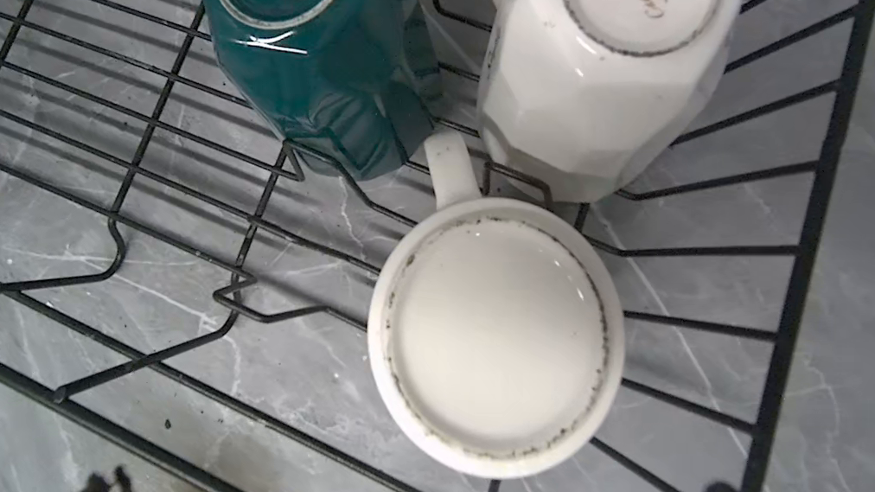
Can I get the width of the white mug at 494,305? 8 cm
Find the distance between the white mug at 494,305 and the camera. 19 cm
